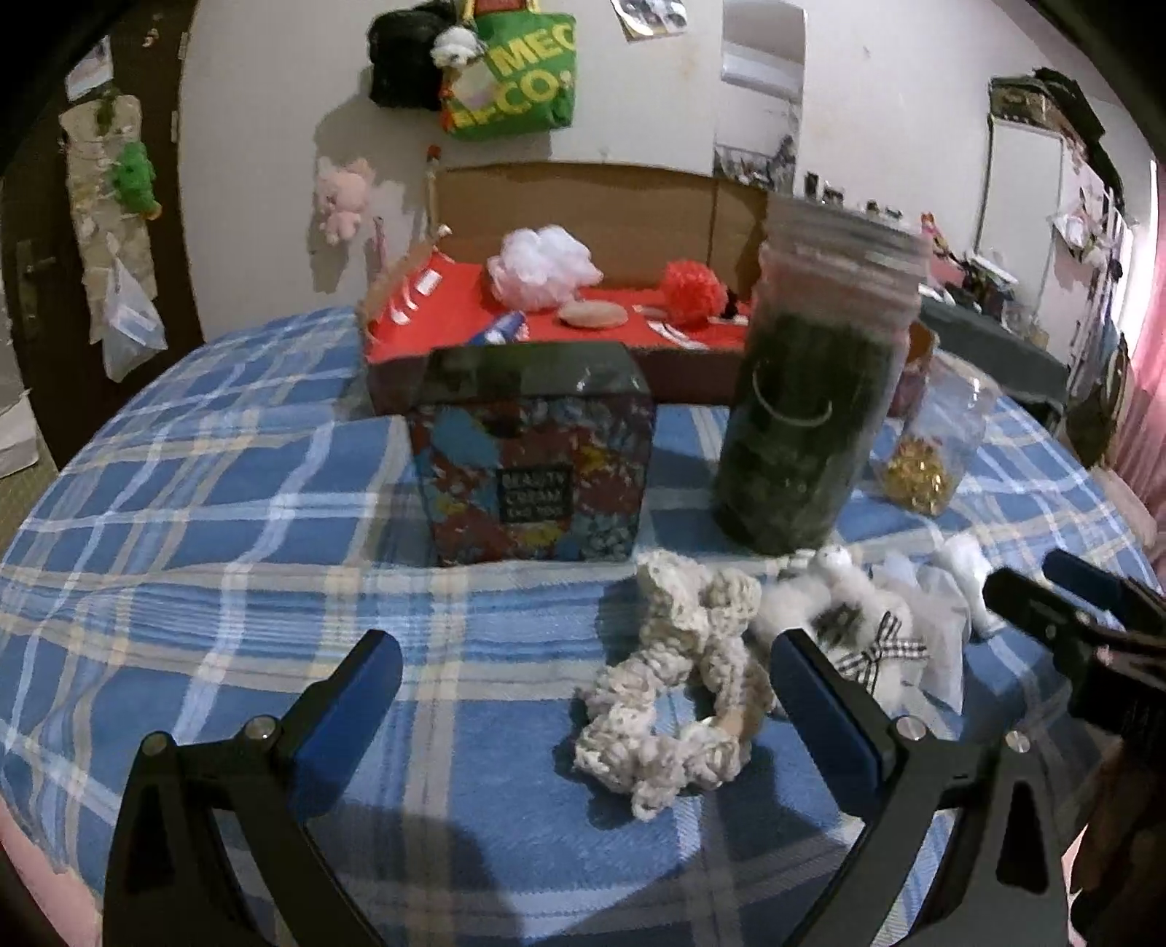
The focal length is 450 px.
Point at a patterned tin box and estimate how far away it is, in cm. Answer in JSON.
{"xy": [533, 452], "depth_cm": 12.2}
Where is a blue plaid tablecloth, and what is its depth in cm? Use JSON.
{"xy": [219, 511], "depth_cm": 16.0}
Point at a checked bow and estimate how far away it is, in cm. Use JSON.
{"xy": [872, 657], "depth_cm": 10.6}
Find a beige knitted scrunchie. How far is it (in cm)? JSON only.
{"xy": [675, 693], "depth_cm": 11.8}
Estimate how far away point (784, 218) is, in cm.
10.1
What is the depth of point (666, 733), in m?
0.108
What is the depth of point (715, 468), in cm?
20.1
